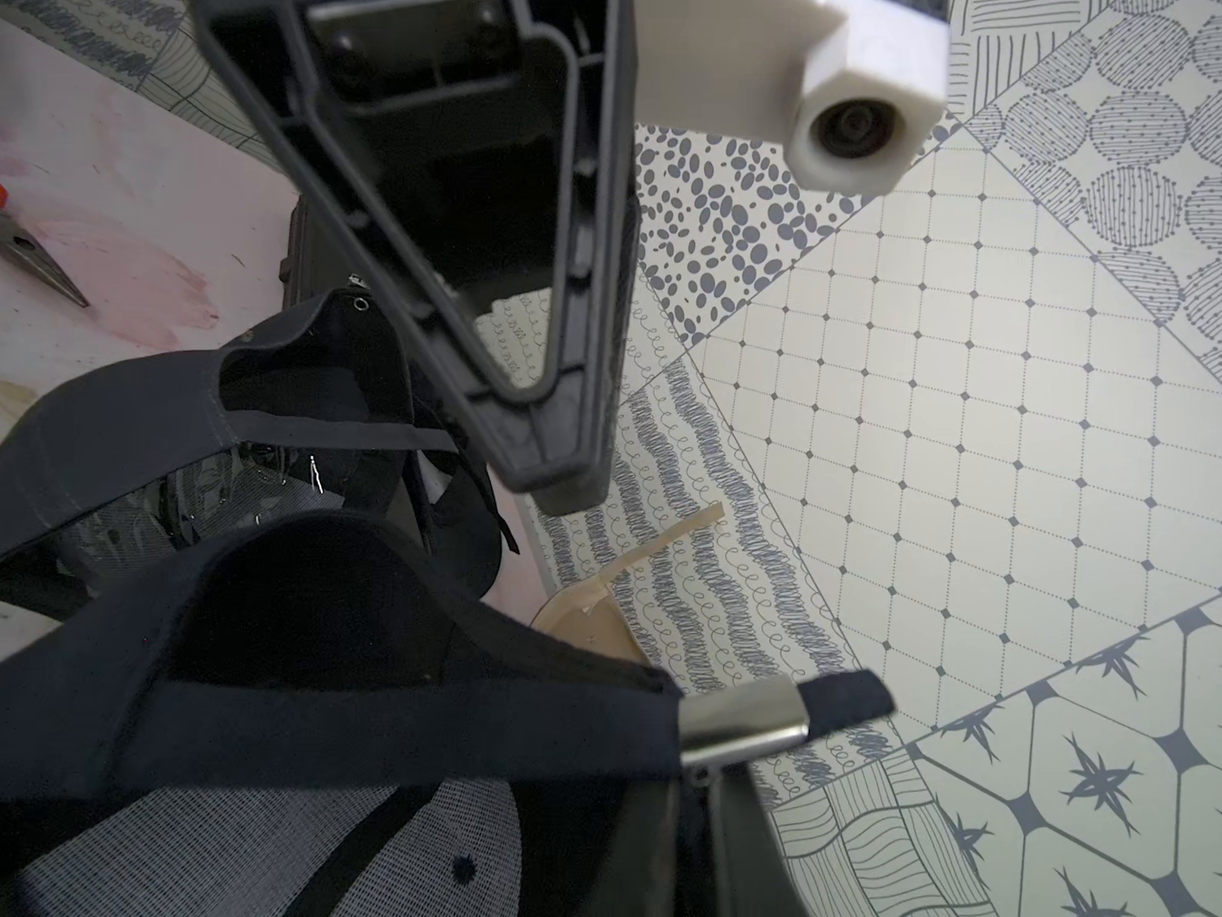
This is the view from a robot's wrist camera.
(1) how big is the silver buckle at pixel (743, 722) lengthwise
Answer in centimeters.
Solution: Roughly 1.9 cm
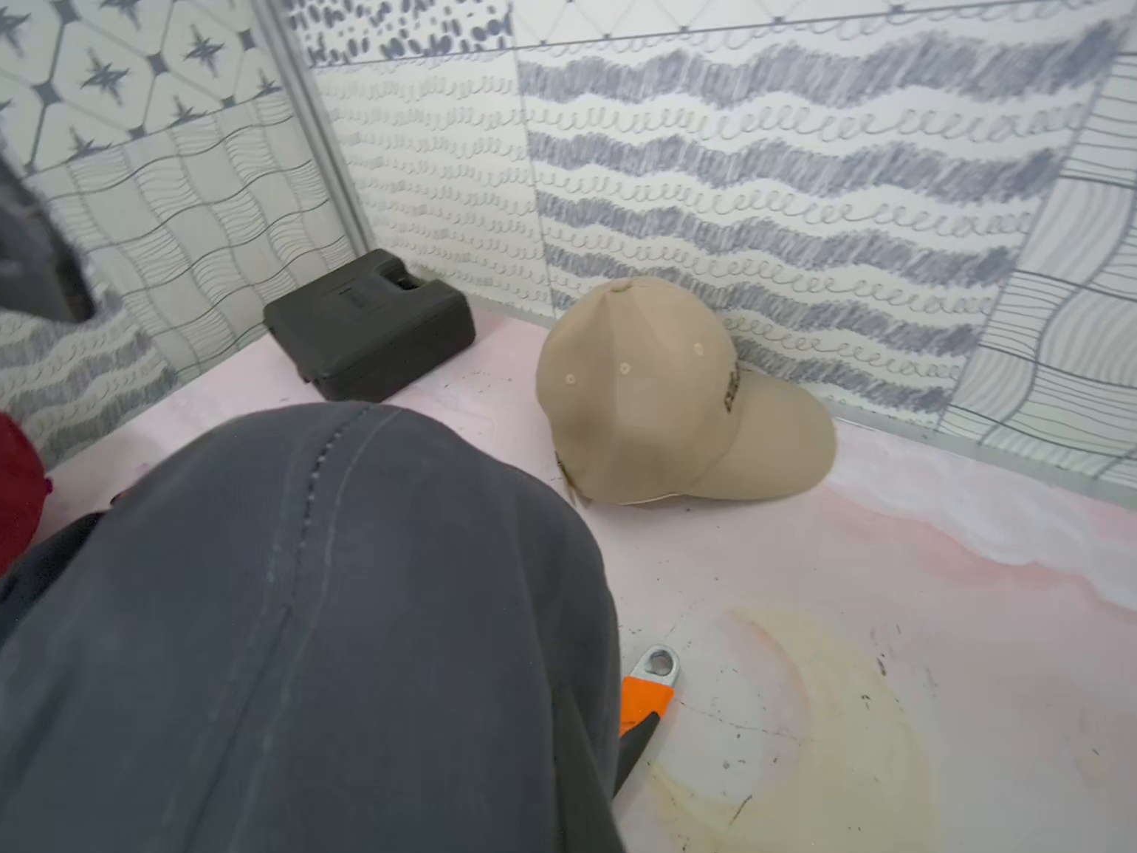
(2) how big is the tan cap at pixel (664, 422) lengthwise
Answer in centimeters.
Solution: Roughly 23.6 cm
